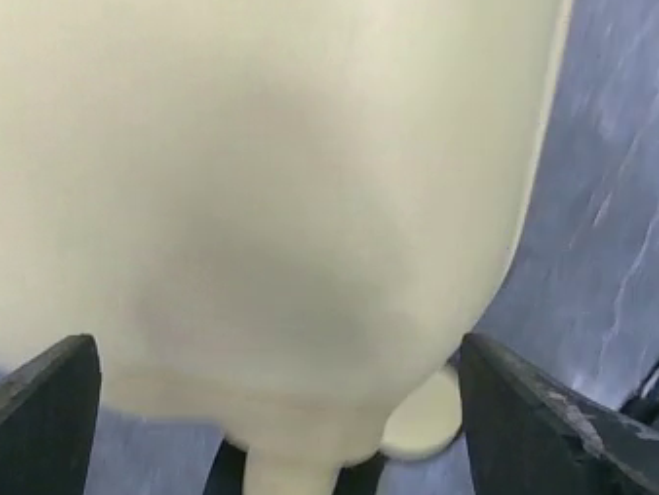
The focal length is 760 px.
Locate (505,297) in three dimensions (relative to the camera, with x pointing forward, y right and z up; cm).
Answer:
(38.7, 8.8, -2.5)

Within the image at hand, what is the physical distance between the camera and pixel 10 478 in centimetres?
9.7

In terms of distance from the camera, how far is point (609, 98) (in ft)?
1.21

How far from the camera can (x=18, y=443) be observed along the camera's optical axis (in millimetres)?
100

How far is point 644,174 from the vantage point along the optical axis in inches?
14.55

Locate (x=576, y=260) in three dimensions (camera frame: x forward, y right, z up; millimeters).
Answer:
(379, 120, -6)

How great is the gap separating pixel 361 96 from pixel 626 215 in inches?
9.87

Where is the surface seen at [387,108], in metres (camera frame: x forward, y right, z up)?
(0.164, 0.012, 0.030)

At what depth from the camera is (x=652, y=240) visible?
372mm

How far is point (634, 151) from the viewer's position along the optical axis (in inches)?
14.52

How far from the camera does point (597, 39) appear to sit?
366 mm

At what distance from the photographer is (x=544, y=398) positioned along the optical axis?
10.7cm

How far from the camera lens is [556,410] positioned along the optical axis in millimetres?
102

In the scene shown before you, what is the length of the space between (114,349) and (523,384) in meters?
0.12
